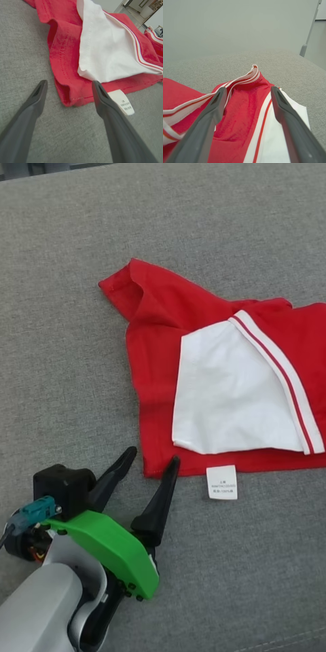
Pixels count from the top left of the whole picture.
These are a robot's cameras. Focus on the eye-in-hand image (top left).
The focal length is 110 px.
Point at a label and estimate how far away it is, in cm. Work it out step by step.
Position in the image: (121, 102)
Edge pixels: (113, 91), (132, 114)
Apparent span = √((132 − 113)² + (114 − 91)²) = 30 px
Actual span ≈ 3.3 cm
Depth = focal length × actual span / apparent span = 110 × 3.3 / 30 = 12.1 cm
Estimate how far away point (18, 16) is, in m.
0.130
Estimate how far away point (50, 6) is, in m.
0.123
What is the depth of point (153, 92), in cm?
22.7
